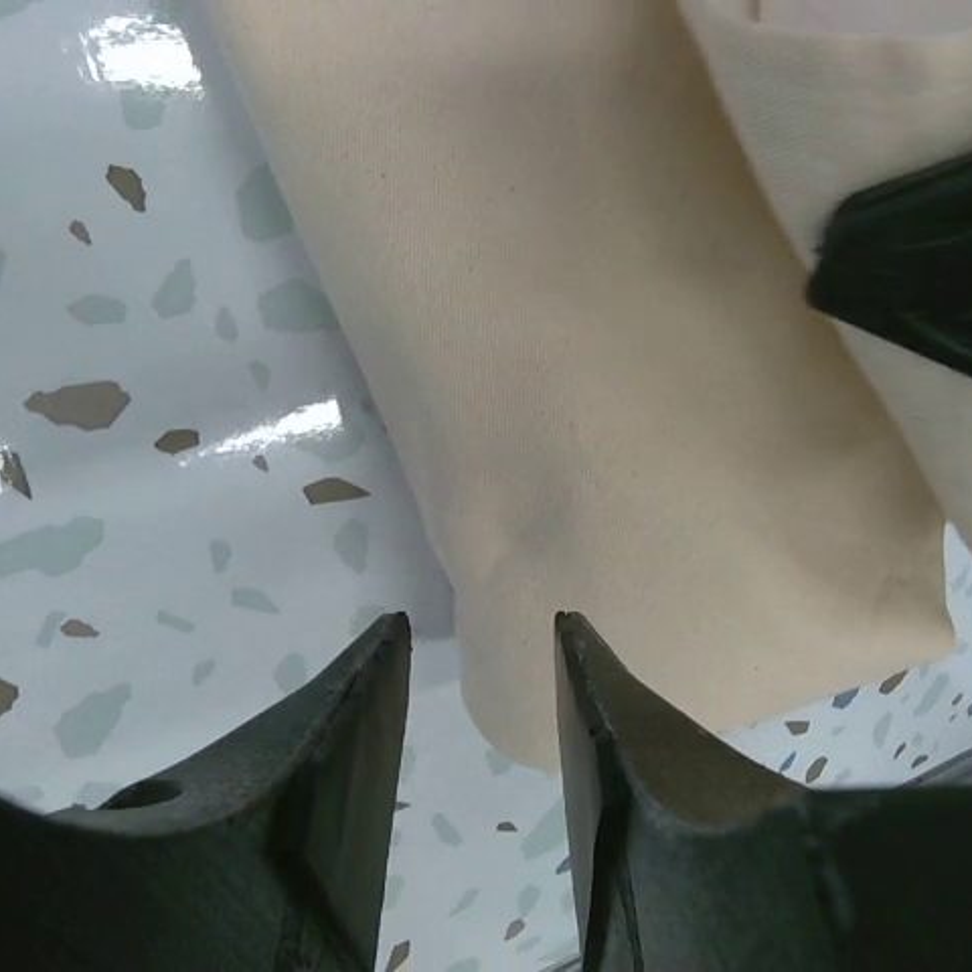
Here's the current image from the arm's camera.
Question: Does the direction the gripper faces take it within 2 cm of the cloth at pixel (646, 446)? Yes or no?
Answer: No.

Question: How far must the end effector move forward until its tips are level with the cloth at pixel (646, 446)? I need it in cm. A rough figure will do.
Answer: ~3 cm.

